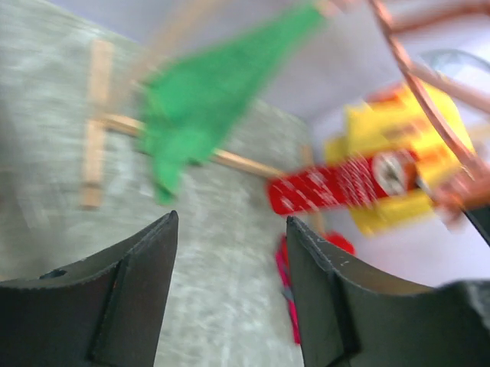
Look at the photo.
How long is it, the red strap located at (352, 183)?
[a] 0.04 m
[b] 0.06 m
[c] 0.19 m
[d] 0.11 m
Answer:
c
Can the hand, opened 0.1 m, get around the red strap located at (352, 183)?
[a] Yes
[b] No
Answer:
a
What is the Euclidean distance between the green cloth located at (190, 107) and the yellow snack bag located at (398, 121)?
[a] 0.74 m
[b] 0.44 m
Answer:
b
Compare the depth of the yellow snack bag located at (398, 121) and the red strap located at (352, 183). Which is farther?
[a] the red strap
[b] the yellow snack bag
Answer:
b
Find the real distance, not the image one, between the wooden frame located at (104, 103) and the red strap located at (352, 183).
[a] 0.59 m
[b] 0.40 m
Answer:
b
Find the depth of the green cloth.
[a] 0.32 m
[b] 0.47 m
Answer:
b
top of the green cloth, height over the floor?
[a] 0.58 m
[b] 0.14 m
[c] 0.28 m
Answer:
c
